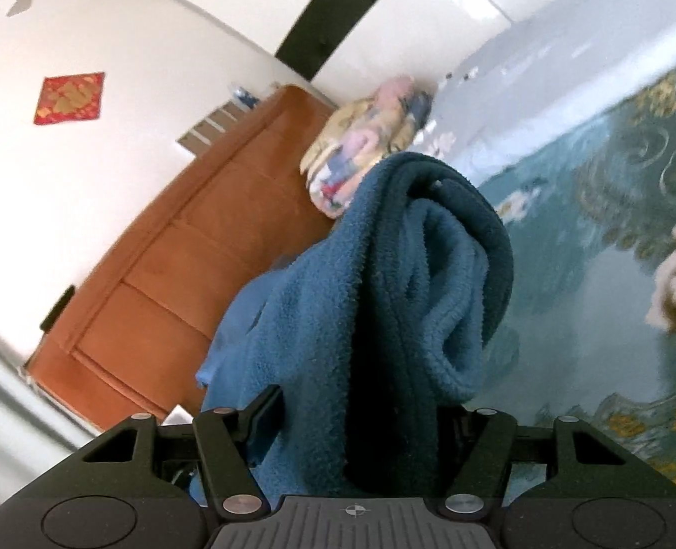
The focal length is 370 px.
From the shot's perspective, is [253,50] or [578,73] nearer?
[578,73]

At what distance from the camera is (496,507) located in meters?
0.051

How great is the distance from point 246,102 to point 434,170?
1867 millimetres

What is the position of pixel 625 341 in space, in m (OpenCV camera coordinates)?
(0.212, 0.045, 0.213)

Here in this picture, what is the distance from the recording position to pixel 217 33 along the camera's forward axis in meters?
1.814

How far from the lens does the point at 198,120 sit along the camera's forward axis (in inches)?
60.98

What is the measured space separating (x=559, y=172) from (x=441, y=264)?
1.448 feet

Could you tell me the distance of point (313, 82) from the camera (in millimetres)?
2001

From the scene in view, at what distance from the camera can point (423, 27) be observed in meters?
1.507

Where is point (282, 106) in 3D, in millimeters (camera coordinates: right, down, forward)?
(-272, -816, 1670)

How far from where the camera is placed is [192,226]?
1203 millimetres

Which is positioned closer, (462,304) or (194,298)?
(462,304)

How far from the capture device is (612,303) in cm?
24.6

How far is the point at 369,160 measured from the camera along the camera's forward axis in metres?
1.216

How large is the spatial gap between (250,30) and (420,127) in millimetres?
1332

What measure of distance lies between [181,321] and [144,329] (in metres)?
0.117

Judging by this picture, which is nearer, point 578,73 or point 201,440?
point 201,440

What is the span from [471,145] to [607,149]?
0.281m

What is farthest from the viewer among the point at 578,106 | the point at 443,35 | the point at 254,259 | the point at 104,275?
the point at 443,35

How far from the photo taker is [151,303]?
103.7 cm

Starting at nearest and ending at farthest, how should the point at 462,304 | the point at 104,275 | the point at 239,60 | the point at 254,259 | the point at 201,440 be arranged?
1. the point at 201,440
2. the point at 462,304
3. the point at 104,275
4. the point at 254,259
5. the point at 239,60

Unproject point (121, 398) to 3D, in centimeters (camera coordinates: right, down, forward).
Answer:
(-61.9, 33.5, 88.9)

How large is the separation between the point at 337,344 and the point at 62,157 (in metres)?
1.637
